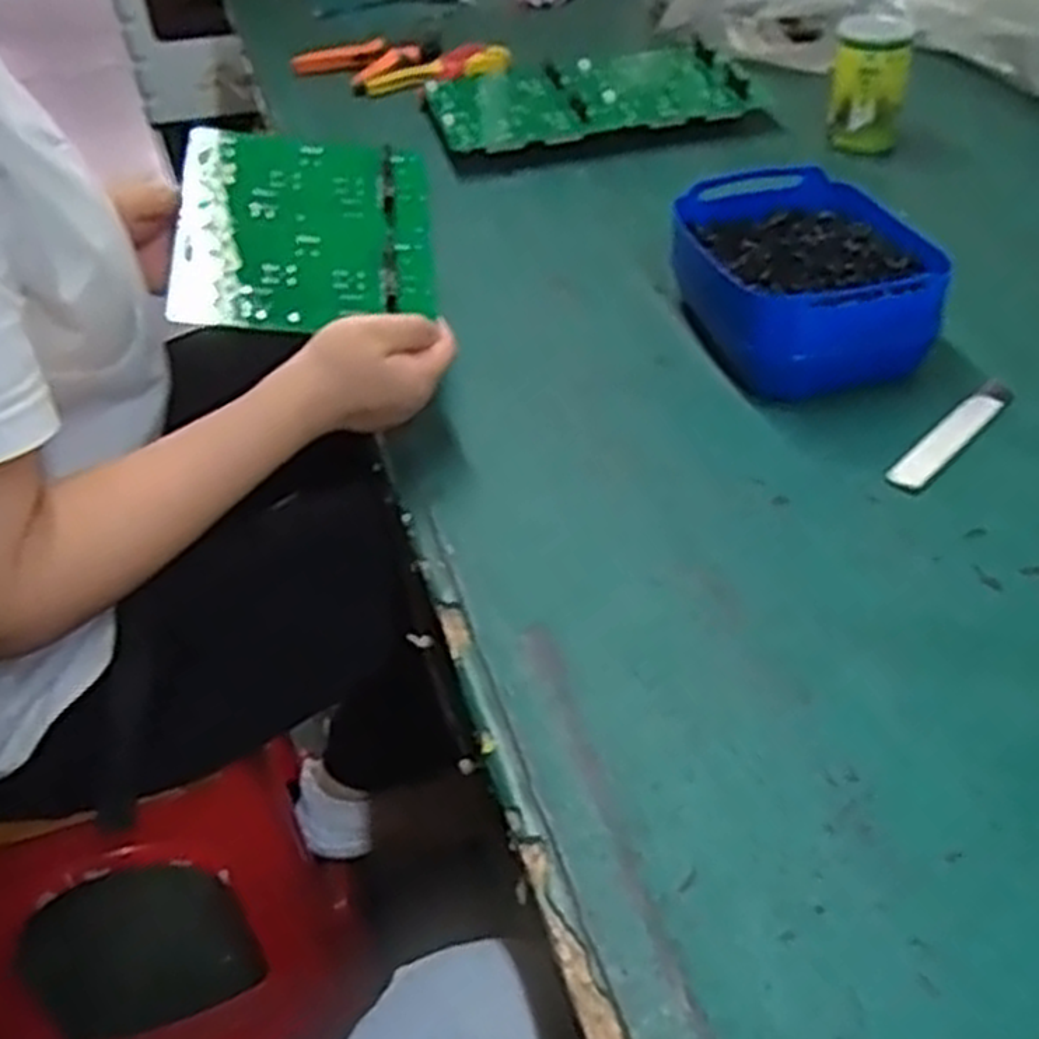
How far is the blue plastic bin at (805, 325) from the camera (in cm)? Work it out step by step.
Opposite edges: (674, 276), (951, 276)
Actual size ≈ 20.3 cm
Apparent size = 951 - 674 = 277 px
Focal length ≈ 1090 px
Distance from the camera = focal length · actual size / apparent size = 1090 · 20.3 / 277 = 79.9 cm
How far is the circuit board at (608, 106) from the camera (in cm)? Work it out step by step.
Opposite edges: (433, 123), (747, 78)
Actual size ≈ 33.4 cm
Apparent size = √((747 - 433)² + (123 - 78)²) = 317 px
Distance from the camera = focal length · actual size / apparent size = 1090 · 33.4 / 317 = 114.8 cm
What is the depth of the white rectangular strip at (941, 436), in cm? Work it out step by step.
Opposite edges: (897, 487), (1001, 384)
Actual size ≈ 9.5 cm
Apparent size = √((1001 - 897)² + (487 - 384)²) = 146 px
Distance from the camera = focal length · actual size / apparent size = 1090 · 9.5 / 146 = 70.9 cm
